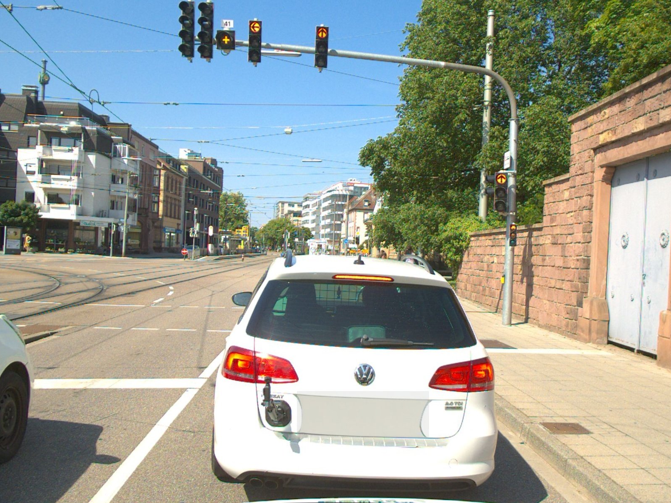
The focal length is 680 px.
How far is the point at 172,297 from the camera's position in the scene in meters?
19.6

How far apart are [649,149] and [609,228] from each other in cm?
197

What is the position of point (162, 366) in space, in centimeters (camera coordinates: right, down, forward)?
(-215, 136, 847)

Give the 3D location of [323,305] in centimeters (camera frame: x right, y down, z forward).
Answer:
(-7, 29, 377)

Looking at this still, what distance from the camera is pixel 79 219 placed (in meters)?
68.3

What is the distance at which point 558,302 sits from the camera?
1335cm

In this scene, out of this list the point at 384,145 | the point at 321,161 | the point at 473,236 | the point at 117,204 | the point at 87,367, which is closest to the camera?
the point at 87,367

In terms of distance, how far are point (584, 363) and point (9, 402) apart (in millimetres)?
7105

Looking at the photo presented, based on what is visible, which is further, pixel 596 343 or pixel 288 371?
pixel 596 343

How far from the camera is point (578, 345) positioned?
11.1 meters

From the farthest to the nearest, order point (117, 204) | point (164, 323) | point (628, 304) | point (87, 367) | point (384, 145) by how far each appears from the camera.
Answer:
point (117, 204) > point (384, 145) > point (164, 323) > point (628, 304) > point (87, 367)

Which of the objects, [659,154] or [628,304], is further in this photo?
[628,304]

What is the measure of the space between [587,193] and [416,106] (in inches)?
533

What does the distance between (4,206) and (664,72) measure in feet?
215

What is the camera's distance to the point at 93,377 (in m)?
7.72

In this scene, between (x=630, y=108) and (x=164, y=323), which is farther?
(x=164, y=323)

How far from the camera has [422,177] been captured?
29373 mm

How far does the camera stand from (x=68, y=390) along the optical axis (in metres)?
6.95

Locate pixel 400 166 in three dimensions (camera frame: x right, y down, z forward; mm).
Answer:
(2826, -3534, 29582)

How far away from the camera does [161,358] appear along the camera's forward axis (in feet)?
29.4

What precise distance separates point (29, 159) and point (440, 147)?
56550 mm

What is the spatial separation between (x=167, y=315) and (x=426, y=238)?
84.0 ft

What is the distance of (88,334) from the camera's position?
1131 cm
